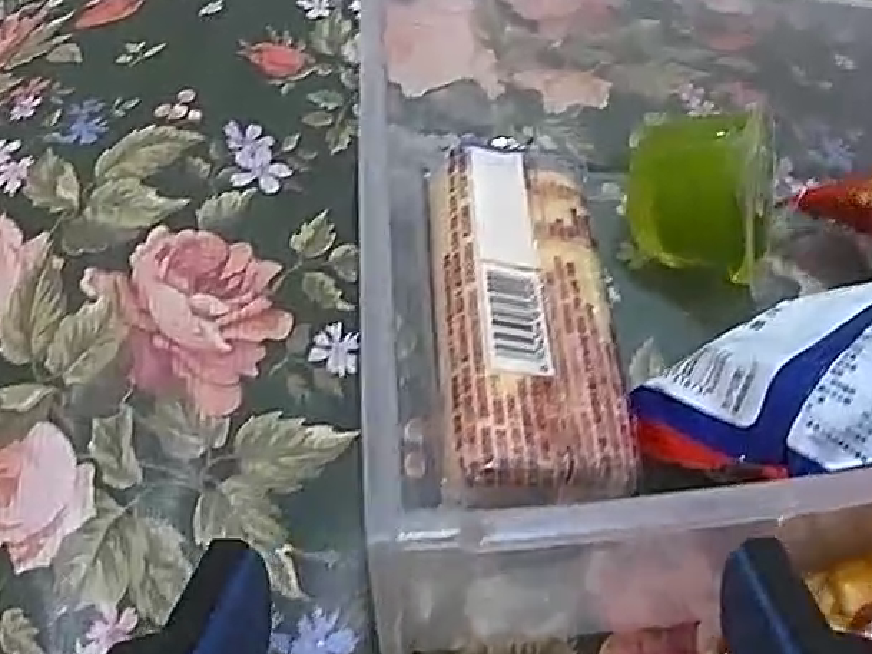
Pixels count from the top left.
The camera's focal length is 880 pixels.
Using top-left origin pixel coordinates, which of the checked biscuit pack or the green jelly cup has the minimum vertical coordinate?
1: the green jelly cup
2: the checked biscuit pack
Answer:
1
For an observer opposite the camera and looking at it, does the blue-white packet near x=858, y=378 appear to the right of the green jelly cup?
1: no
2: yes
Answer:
1
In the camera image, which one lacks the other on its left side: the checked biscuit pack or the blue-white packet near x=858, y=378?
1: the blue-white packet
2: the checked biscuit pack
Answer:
2
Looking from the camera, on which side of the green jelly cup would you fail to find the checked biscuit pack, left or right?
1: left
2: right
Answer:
2
